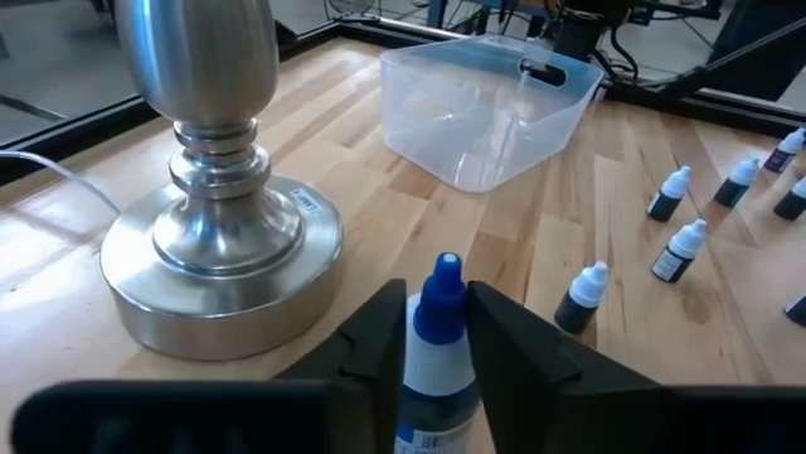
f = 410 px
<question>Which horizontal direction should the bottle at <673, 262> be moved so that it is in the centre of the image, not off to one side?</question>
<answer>left</answer>
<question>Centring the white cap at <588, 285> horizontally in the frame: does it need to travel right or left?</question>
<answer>left</answer>
